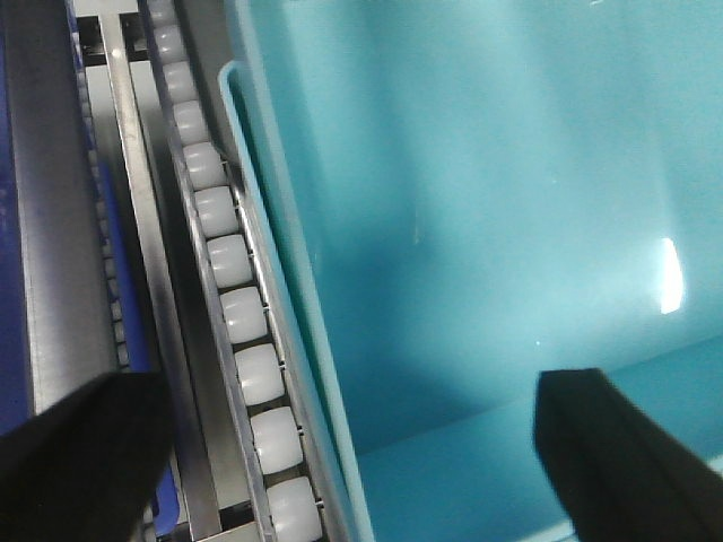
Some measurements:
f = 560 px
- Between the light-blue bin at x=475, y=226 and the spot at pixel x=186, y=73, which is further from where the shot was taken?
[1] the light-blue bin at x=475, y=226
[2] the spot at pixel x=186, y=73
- 2
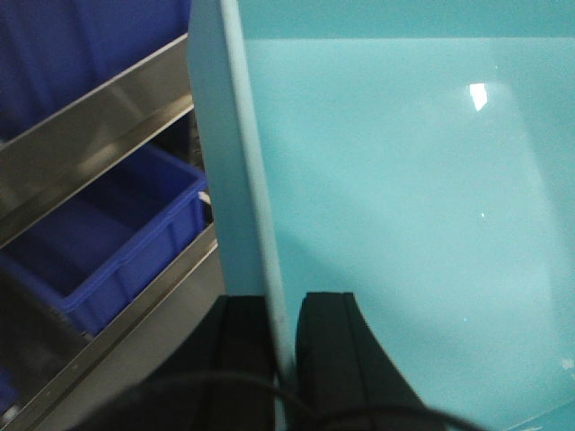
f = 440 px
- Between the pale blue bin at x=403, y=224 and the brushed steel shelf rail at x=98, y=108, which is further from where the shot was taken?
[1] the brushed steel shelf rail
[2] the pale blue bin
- 1
